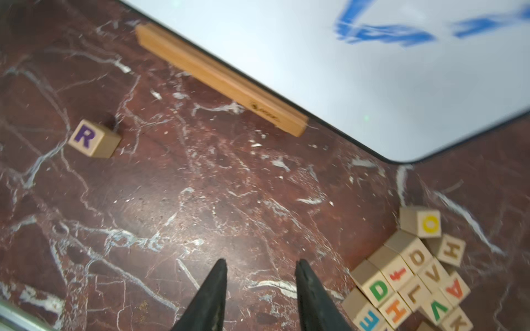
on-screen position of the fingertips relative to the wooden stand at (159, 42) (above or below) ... below
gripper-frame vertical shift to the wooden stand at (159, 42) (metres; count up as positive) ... 0.11
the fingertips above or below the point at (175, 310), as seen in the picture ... above
